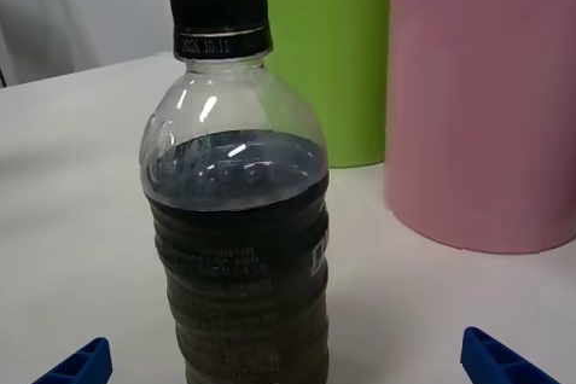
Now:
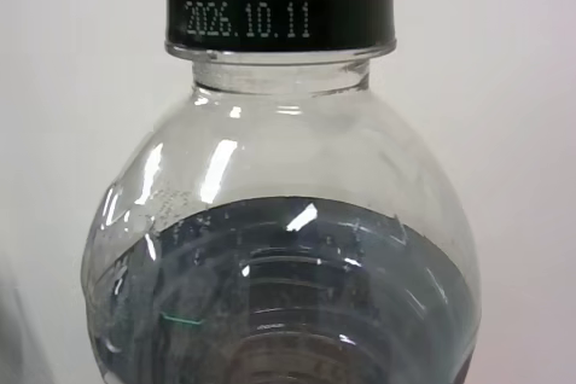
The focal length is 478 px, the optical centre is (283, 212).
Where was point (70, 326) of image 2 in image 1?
[124, 8]
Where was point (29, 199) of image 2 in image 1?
out of view
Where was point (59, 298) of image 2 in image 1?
out of view
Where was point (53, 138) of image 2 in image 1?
out of view
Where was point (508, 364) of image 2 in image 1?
out of view
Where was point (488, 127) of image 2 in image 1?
out of view
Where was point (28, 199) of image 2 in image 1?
out of view
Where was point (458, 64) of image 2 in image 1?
out of view
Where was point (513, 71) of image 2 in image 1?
out of view
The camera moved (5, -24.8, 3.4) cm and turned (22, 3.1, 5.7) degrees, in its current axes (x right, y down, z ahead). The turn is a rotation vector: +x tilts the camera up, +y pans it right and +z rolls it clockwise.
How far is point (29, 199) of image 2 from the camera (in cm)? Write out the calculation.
Same point in image 1: out of view, so can't triangulate
Depth: about 103.3 cm
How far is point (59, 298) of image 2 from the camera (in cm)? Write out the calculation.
Same point in image 1: out of view, so can't triangulate
Depth: about 105.9 cm
